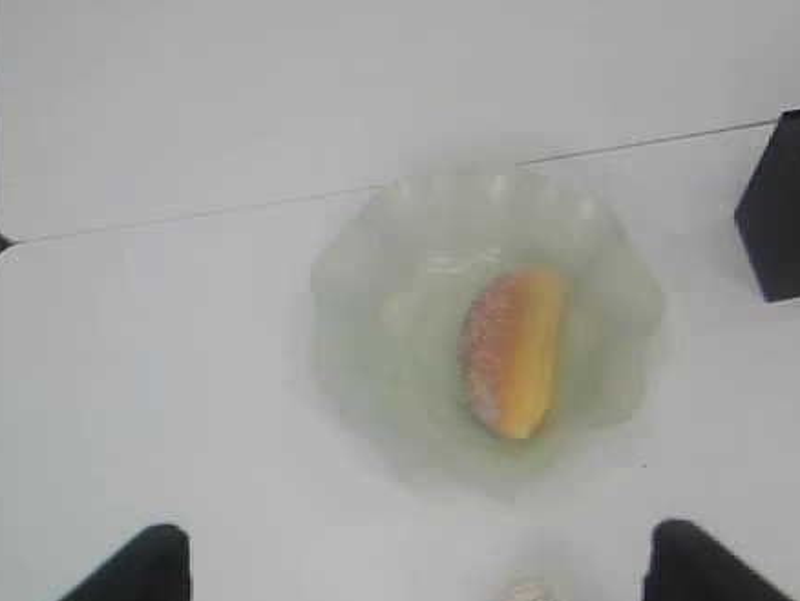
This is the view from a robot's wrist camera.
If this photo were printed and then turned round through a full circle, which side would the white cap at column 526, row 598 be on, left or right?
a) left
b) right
b)

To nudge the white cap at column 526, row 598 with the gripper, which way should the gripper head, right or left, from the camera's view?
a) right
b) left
a)

